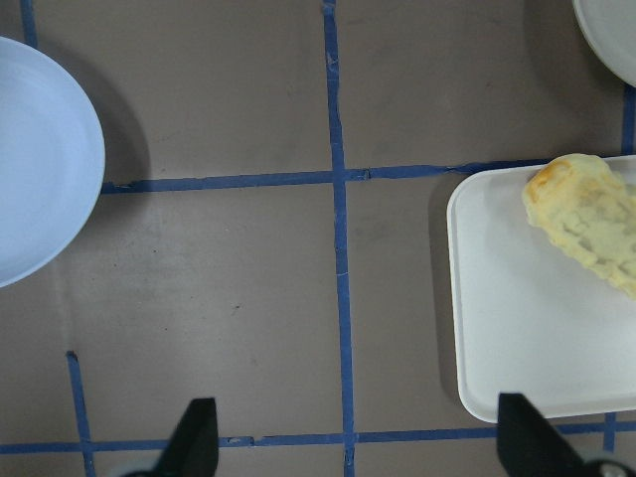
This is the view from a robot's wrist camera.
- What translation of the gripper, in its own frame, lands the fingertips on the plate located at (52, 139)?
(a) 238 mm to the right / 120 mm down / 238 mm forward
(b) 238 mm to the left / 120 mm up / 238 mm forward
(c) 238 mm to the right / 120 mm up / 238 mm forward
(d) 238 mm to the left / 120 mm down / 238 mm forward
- (b)
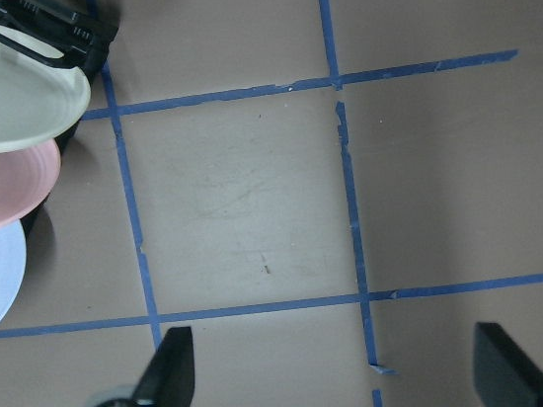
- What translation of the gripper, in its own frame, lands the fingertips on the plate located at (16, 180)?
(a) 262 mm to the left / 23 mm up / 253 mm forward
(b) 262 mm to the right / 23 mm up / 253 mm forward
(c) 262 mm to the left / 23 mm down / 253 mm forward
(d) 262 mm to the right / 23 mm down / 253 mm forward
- (a)
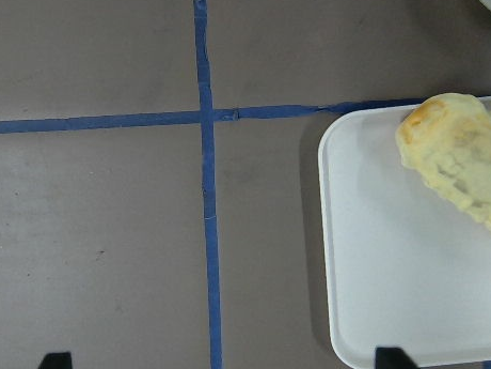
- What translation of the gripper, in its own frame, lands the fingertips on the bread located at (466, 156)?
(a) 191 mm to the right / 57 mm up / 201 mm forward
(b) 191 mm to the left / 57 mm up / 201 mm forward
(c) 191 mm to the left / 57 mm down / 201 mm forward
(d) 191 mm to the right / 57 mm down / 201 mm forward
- (a)
